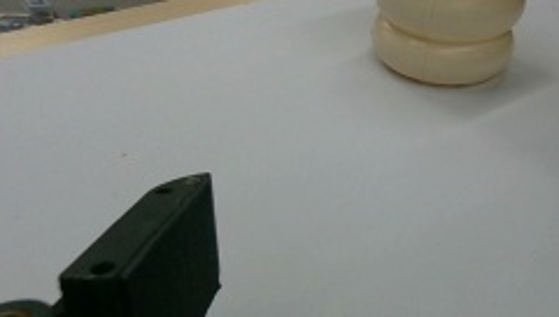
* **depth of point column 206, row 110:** 33 centimeters
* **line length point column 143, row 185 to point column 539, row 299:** 20 centimeters
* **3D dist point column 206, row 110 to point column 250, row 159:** 6 centimeters
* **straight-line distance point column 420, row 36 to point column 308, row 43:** 10 centimeters
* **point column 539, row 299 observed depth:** 20 centimeters
